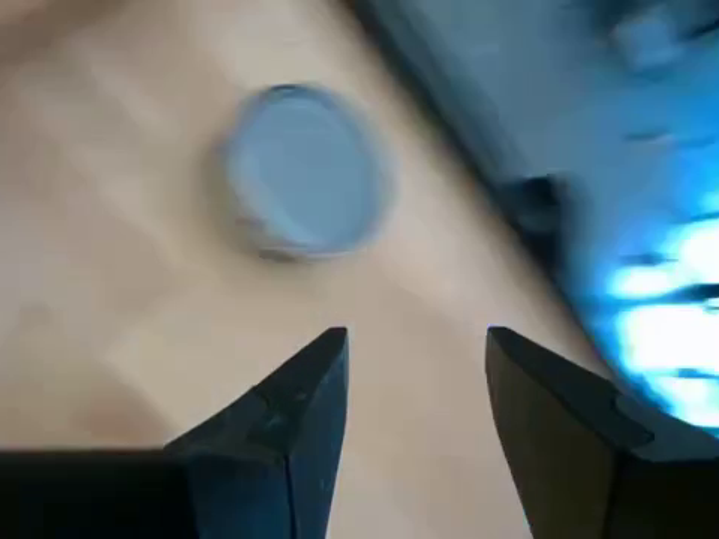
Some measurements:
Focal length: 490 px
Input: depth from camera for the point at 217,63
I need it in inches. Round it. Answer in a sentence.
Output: Seen from the camera, the point at 217,63 lies at a depth of 10 in.
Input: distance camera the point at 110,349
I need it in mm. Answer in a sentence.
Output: Relative to the camera, the point at 110,349 sits at a depth of 204 mm.
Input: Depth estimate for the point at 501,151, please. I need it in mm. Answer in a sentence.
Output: The point at 501,151 appears at a camera distance of 386 mm.
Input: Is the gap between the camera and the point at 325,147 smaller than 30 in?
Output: yep
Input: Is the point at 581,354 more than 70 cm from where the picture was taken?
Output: nope
